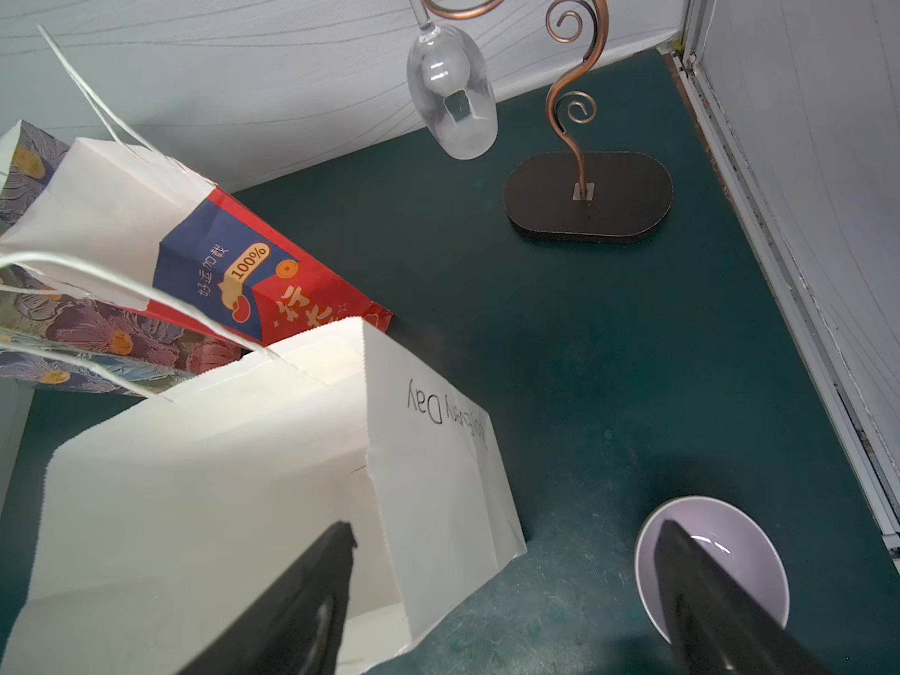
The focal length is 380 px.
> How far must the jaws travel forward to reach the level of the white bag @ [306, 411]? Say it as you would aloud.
Sixteen centimetres
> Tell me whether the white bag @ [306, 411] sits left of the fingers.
Yes
